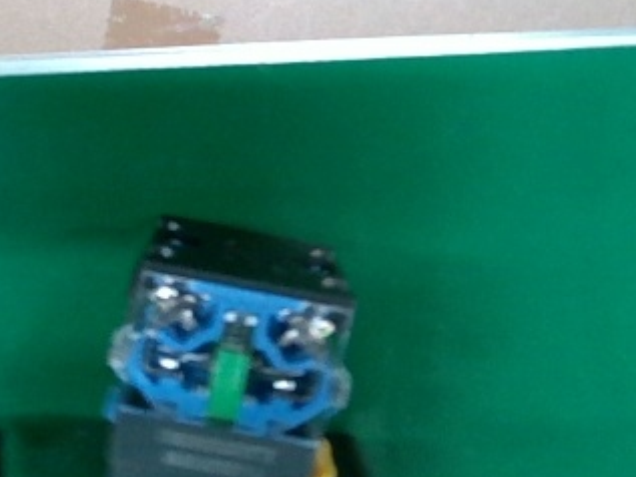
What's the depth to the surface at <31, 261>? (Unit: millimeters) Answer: 135 mm
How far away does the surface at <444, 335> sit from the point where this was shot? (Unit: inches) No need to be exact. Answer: 6 in
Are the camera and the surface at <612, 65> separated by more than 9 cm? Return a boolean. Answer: true
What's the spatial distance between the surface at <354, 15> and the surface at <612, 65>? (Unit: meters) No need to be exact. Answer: 0.08 m
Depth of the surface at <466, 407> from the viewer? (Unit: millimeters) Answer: 150 mm
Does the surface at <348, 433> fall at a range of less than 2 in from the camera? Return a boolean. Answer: false
